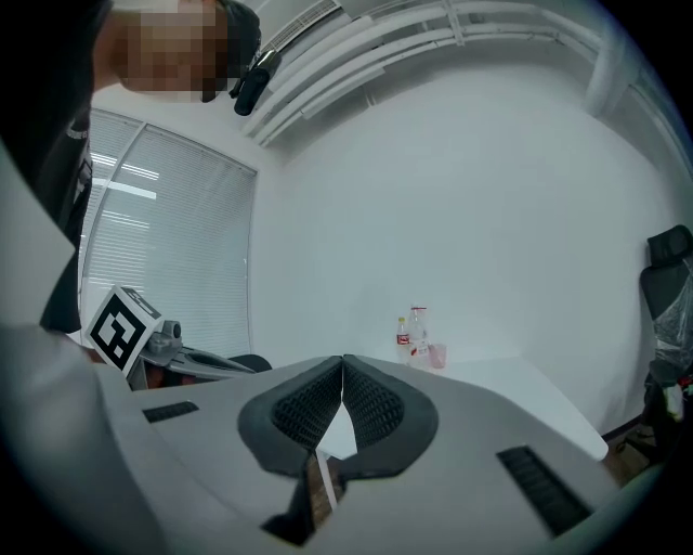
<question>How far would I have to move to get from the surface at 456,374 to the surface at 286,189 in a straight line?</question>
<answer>~184.8cm</answer>
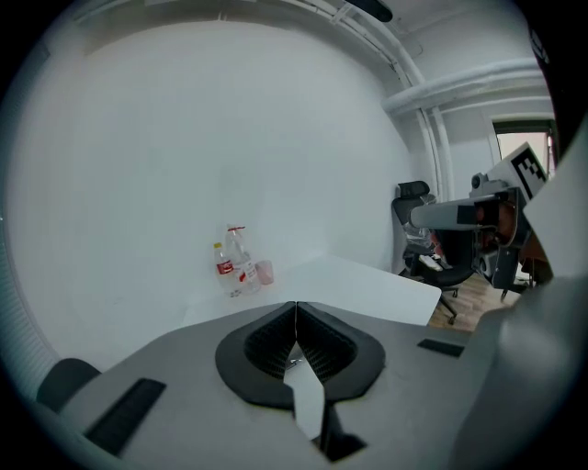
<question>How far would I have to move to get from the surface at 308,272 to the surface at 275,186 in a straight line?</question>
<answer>~43.9cm</answer>
